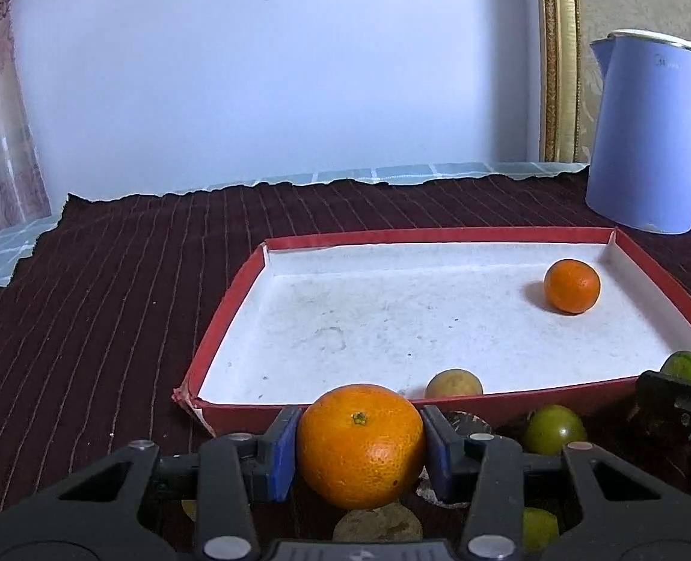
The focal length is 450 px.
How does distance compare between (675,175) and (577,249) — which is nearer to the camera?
(577,249)

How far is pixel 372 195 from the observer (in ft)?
1.78

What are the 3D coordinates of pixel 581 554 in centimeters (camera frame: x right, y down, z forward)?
(3.4, 4.0, 5.0)

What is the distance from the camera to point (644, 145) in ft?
1.30

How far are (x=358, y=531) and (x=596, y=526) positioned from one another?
10.9 centimetres

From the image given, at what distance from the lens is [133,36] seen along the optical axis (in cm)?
79.8

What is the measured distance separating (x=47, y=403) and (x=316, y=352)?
19.4 centimetres

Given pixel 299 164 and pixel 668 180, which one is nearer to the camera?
pixel 668 180

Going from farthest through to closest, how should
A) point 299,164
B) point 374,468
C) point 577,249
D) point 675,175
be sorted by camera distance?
point 299,164, point 675,175, point 577,249, point 374,468

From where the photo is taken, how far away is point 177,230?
1.652 feet

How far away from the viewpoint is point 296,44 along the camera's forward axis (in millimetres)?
800

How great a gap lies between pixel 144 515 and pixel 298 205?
488 mm

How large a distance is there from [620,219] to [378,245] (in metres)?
0.30

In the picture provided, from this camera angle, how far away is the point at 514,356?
261 millimetres

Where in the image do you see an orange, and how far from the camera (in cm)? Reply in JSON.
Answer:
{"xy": [361, 446], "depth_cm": 11.8}

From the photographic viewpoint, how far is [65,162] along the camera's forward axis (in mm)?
946

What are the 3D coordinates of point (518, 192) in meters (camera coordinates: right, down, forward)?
(0.215, -0.113, 0.528)

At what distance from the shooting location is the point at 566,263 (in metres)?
0.29
